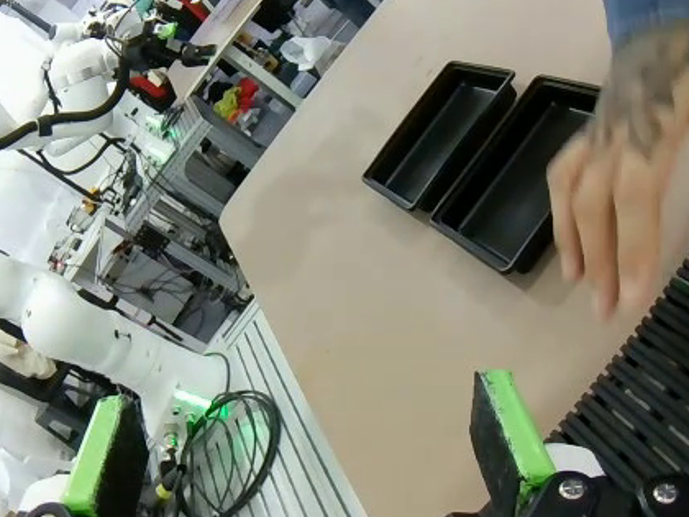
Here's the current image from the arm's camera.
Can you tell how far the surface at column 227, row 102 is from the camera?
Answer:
That's 427.6 cm.
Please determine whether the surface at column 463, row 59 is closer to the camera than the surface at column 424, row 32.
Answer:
yep
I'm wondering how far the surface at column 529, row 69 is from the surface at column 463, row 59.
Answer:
My estimate is 13.9 cm.
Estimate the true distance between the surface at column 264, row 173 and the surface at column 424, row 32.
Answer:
roughly 39.1 cm
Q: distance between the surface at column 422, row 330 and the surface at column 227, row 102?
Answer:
Looks like 403.1 cm.
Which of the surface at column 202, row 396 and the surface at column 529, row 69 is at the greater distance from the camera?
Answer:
That's the surface at column 202, row 396.
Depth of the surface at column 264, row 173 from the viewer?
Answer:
Somewhere near 109.0 cm.
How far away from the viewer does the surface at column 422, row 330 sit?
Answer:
Roughly 55.5 cm from the viewpoint.
